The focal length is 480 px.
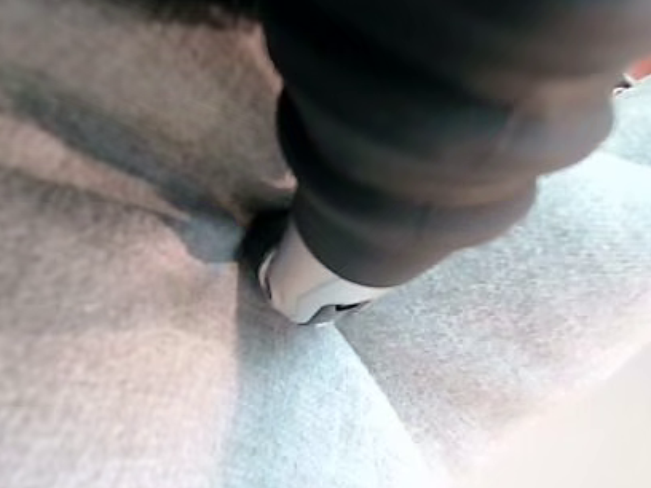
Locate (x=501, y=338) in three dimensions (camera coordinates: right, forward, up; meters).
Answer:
(0.039, 0.112, -0.021)

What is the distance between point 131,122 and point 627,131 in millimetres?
130

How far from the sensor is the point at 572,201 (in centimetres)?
11.1

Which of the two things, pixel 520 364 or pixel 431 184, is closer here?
pixel 431 184

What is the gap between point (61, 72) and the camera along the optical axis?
8.1 cm

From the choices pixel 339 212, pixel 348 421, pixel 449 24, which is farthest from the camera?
pixel 348 421

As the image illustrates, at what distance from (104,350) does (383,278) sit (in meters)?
0.052

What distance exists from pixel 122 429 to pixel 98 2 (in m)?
0.071

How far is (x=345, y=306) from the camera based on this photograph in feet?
0.302

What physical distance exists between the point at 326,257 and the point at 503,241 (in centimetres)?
4.8

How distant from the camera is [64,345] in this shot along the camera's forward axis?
8.0cm

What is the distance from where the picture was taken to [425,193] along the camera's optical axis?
0.214 ft

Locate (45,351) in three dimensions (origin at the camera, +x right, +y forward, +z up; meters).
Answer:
(-0.049, 0.078, -0.019)

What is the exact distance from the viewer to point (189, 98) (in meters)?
0.088

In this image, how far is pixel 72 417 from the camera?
3.02 inches

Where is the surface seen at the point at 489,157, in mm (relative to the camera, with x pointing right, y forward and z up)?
(19, 60, 10)

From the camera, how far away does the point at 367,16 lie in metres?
0.053

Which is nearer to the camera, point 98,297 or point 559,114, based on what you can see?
point 559,114

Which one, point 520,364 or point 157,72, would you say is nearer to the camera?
point 157,72

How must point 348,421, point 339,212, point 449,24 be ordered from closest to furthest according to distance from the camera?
point 449,24
point 339,212
point 348,421

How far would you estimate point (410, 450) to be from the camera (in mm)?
115

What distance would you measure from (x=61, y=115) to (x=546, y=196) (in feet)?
0.323
